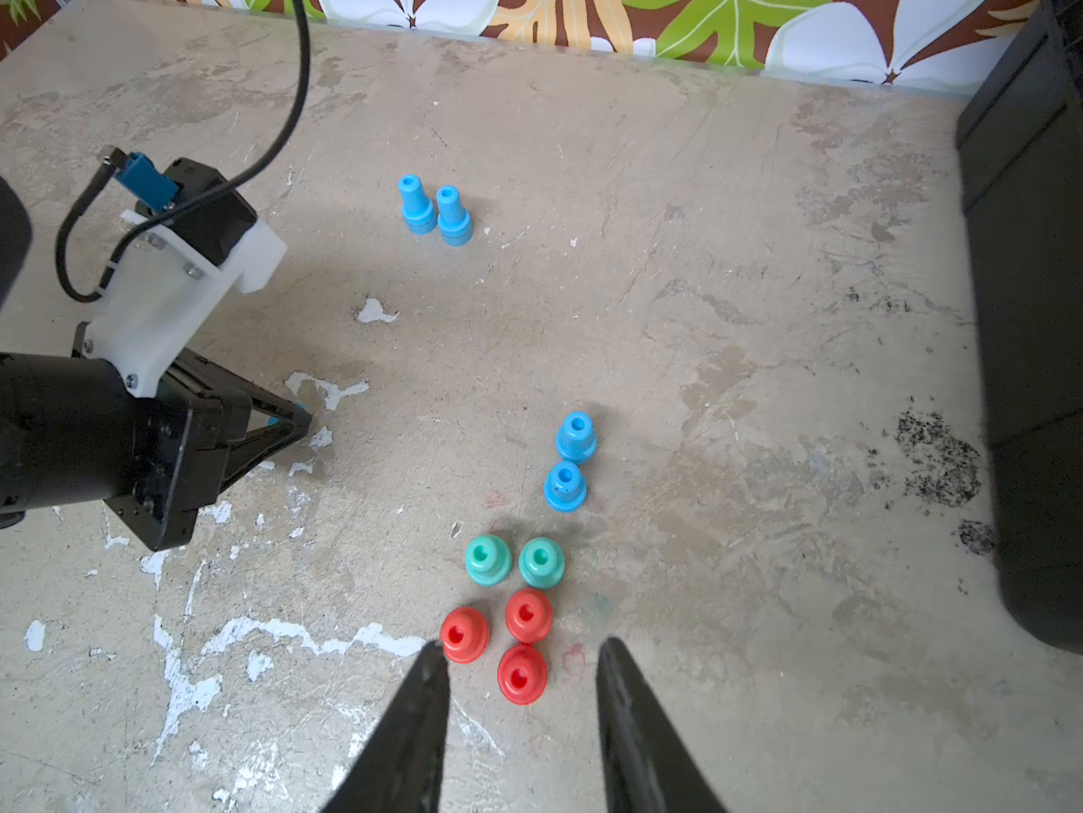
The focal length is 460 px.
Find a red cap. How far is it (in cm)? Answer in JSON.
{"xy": [523, 670], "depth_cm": 22.0}
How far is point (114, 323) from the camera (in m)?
0.199
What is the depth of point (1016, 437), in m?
0.260
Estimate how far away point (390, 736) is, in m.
0.068
